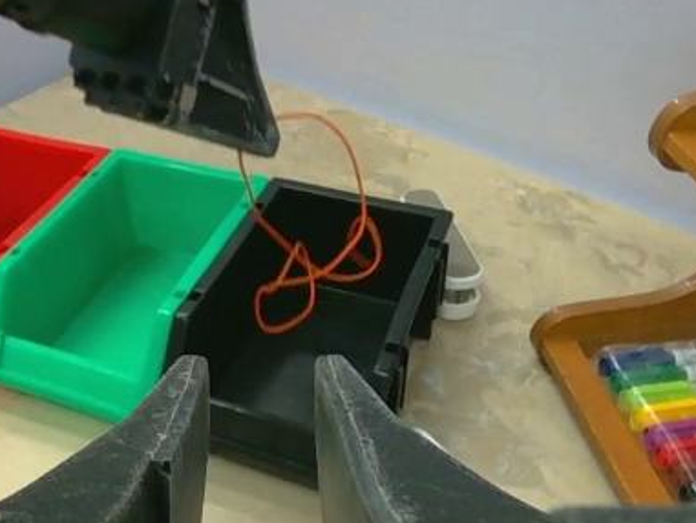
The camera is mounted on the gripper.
pixel <408, 300> further than 9.1 inches from cam
Yes or no? -> yes
I'd like the distance from the camera to pixel <625, 213>. I need it in inches. No need to be exact. -> 25 inches
Between pixel <136, 315> and pixel <464, 39>, how much farther out is the latter (inches)? No need to be exact. -> 5 inches
please estimate depth for pixel <348, 30>
I need it in inches. No need to be exact. -> 29 inches
Give the depth of pixel <523, 397> relative to the camera. I need it in inches. No need to be exact. -> 19 inches
Roughly how far is pixel <408, 300> from pixel <625, 213> in the actual scene (inches)? No need to be exact. -> 11 inches
